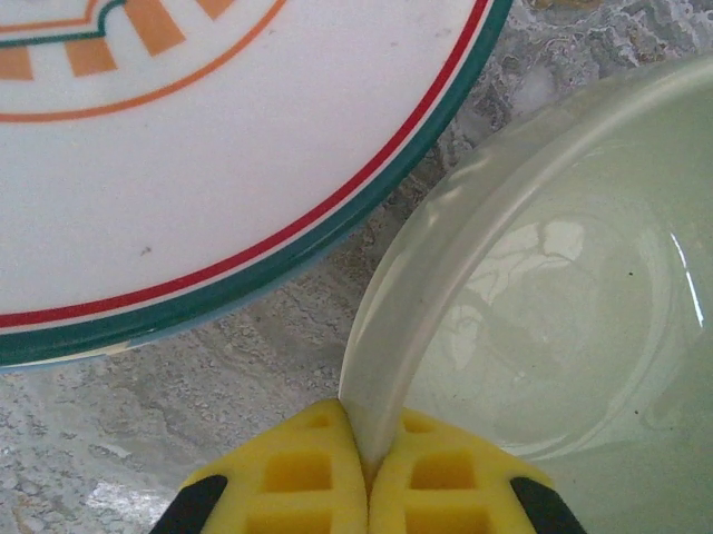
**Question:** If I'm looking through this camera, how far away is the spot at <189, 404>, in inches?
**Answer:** Approx. 5.1 inches.

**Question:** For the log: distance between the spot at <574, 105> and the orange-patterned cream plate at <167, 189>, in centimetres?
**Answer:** Approx. 7.5 centimetres.

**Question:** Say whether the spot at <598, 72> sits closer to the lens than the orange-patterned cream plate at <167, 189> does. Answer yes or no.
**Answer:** No.

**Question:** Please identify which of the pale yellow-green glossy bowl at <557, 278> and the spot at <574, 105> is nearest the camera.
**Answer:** The spot at <574, 105>.

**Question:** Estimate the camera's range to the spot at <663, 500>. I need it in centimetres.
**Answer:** Approx. 14.2 centimetres.

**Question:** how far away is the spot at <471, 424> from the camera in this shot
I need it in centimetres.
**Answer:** Approx. 13.7 centimetres.

